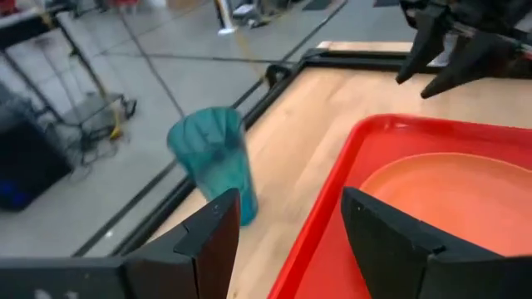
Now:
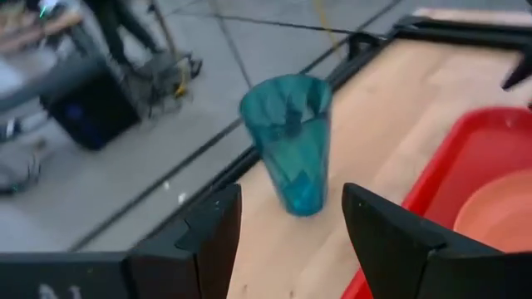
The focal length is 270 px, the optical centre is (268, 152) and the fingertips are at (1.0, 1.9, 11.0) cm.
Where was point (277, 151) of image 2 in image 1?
[208, 175]
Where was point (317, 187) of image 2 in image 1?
[246, 201]
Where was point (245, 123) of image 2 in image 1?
[176, 154]
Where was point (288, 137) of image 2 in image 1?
[215, 161]
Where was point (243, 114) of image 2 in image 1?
[172, 146]
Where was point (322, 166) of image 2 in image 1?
[246, 183]
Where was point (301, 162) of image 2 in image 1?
[229, 182]
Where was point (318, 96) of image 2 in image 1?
[230, 124]
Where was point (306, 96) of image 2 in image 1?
[225, 124]
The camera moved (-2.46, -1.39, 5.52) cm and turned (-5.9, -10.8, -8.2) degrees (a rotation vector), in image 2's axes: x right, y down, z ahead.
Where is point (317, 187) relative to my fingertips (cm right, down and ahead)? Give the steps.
In image 1: (246, 201)
Lens distortion: small
Without the rotation = (246, 201) rotated by (5.9, 10.8, 8.2) degrees = (292, 173)
Shift in x = 292 - 317 = -25 px
Pixels from centre = 292 - 268 = 24 px
Depth = (focal length × move right - pixels from centre × move ahead) / shift = (270 × (-2.46) - 24 × 5.52) / (-25) = (-664.2 - 132.48) / (-25) = -796.68 / (-25) = 31.9 cm
Right of the camera = (x - centre x) × depth / focal length = (317 - 268) × 31.9 / 270 = 5.8 cm
Down from the camera = (y - centre y) × depth / focal length = (187 - 152) × 31.9 / 270 = 4.1 cm
From the fingertips = (right, down, depth) - fingertips = (5.8, 4.1, 31.9) - (1.0, 1.9, 11.0) = (4.8, 2.2, 20.9) cm
Between the fingers? no
